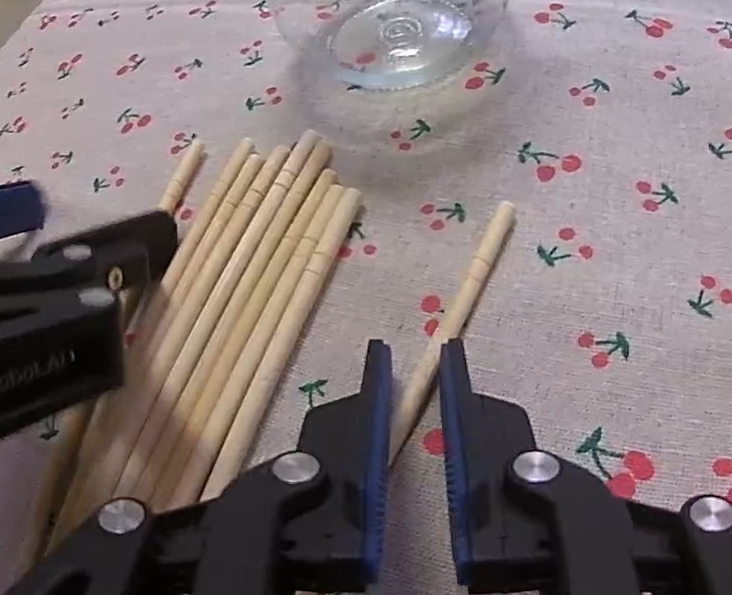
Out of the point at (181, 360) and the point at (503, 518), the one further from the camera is the point at (181, 360).
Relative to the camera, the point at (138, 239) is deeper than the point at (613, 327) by 2 cm.
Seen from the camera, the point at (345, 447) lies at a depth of 9 cm.
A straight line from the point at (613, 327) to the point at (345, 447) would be 7 cm long.
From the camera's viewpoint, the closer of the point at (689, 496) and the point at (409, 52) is the point at (689, 496).
